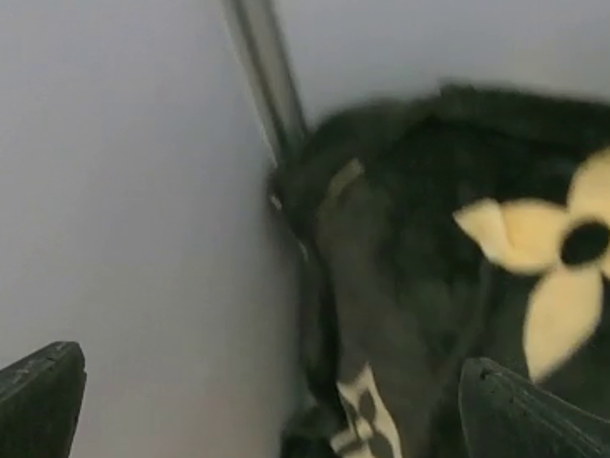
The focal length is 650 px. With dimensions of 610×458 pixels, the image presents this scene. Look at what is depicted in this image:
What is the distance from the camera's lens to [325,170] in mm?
498

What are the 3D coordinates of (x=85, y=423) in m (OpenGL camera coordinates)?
(-0.126, -0.112, -0.359)

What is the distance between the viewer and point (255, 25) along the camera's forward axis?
50.2 cm

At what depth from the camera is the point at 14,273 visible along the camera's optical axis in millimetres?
302

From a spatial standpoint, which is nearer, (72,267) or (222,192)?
(72,267)

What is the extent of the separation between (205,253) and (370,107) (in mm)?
161

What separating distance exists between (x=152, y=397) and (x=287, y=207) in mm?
196

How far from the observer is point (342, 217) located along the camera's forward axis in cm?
49.9

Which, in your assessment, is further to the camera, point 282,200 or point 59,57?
point 282,200

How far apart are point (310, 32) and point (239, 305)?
225 mm

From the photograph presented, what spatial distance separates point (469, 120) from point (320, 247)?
0.15 meters

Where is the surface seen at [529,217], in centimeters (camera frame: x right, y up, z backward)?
(14.4, 0.7, -42.8)

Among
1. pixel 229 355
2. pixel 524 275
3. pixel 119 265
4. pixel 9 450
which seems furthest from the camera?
pixel 229 355

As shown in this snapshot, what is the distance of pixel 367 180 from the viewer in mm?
477

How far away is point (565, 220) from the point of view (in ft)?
1.38

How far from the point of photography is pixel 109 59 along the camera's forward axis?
361mm

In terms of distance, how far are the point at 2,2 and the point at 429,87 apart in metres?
0.33

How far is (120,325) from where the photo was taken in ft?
1.27

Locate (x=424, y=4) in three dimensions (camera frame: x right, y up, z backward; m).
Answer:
(0.084, 0.159, -0.480)

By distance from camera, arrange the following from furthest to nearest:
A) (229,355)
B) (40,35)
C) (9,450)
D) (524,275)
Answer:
1. (229,355)
2. (524,275)
3. (40,35)
4. (9,450)

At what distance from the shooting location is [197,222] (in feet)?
1.53

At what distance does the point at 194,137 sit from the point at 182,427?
0.21 m

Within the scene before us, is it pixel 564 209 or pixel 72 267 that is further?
pixel 564 209
